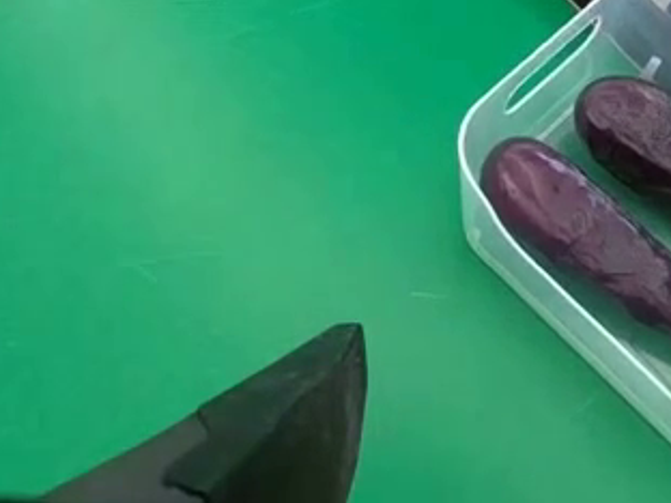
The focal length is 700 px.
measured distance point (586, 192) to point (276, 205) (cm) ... 13.9
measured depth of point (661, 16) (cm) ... 28.4
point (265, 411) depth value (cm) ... 7.7
